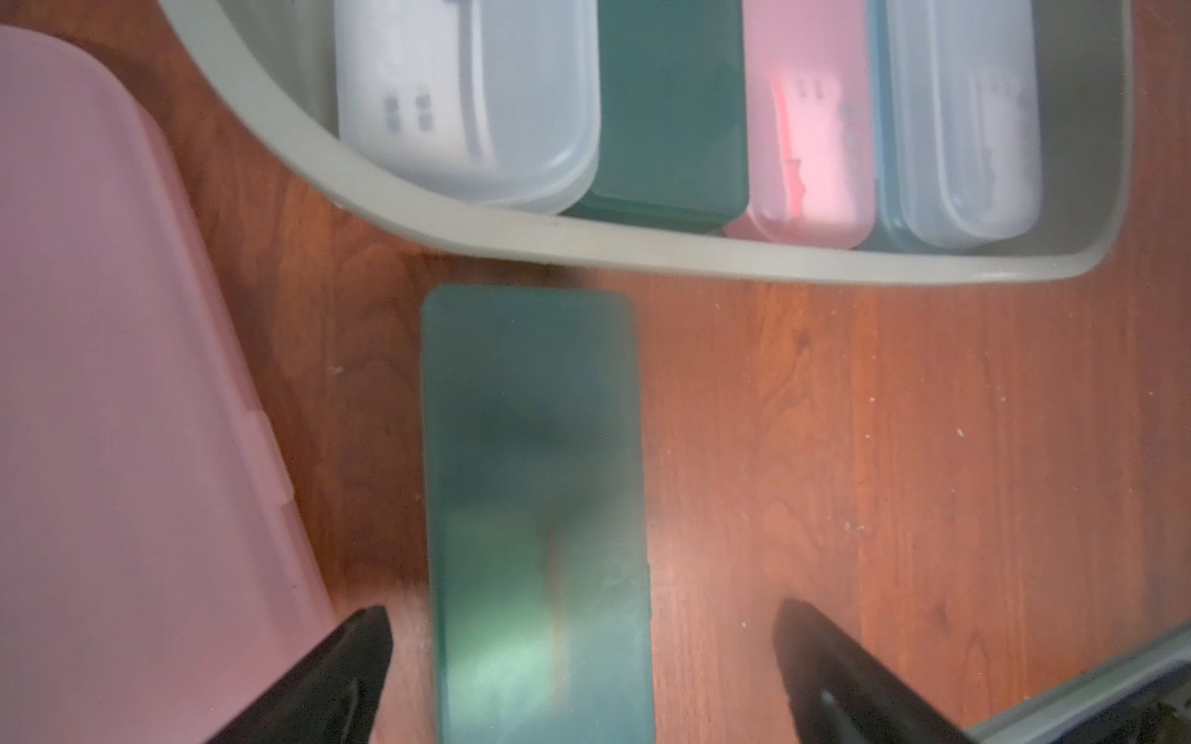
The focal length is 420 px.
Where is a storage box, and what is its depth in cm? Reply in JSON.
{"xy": [644, 257], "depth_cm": 9.8}
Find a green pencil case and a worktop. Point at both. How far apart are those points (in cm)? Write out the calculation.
Green pencil case: at (535, 483), depth ≈ 13.1 cm
Worktop: at (902, 451), depth ≈ 22.0 cm
Offset in the image plane ≈ 18.3 cm
Depth offset = 22.0 − 13.1 = 8.9 cm
Distance = √(offset in the image plane² + depth offset²) = √(18.3² + 8.9²) = 20.3 cm
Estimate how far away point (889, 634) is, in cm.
21.3
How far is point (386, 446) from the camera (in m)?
0.135
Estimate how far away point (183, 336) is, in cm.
11.1
